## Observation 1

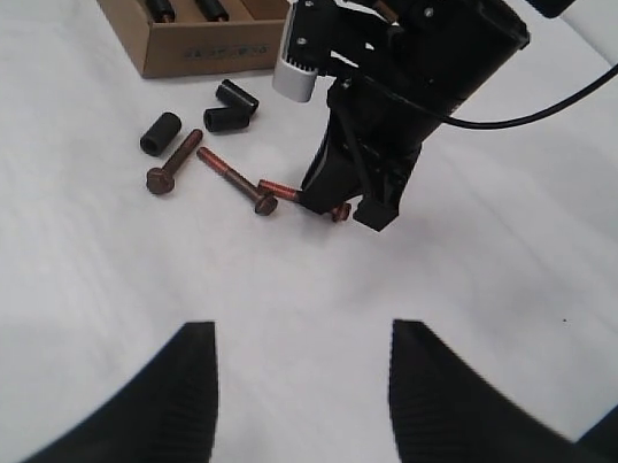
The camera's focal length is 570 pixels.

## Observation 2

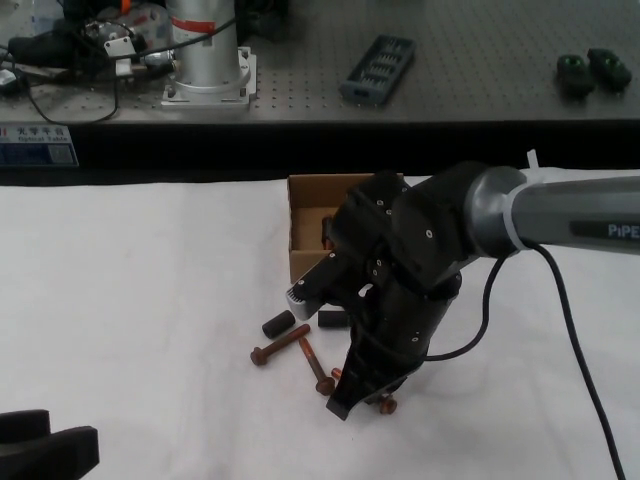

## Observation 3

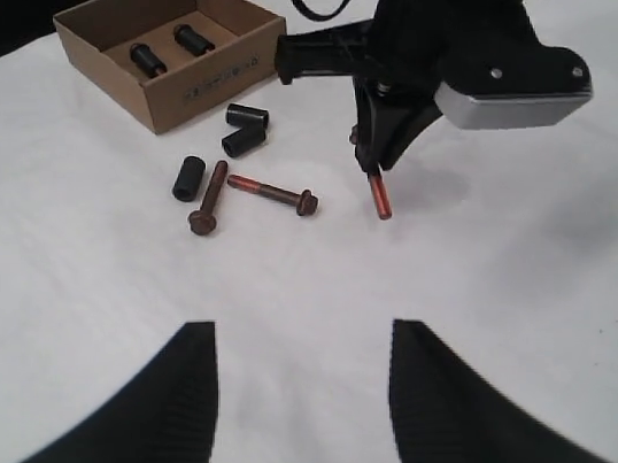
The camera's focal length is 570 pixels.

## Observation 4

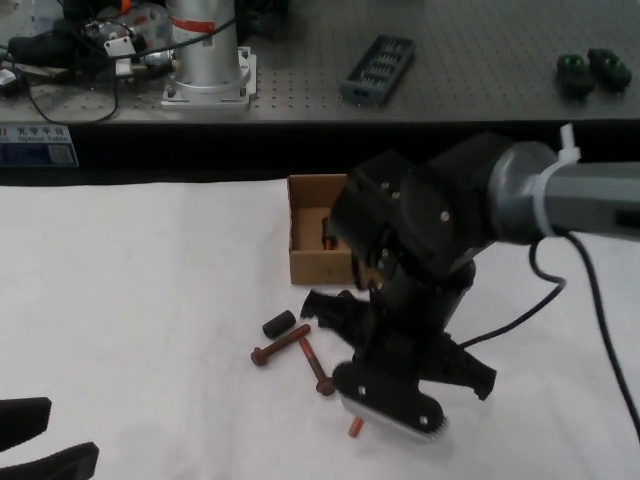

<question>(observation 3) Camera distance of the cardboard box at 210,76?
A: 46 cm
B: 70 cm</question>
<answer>A</answer>
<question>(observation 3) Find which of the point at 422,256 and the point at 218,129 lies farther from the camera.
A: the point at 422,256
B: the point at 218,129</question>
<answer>B</answer>
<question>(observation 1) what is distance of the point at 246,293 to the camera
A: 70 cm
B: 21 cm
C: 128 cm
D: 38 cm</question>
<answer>D</answer>
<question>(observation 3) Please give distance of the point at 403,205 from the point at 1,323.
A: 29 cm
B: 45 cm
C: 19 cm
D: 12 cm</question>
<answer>A</answer>
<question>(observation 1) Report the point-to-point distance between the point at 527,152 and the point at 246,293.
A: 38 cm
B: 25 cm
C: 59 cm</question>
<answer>A</answer>
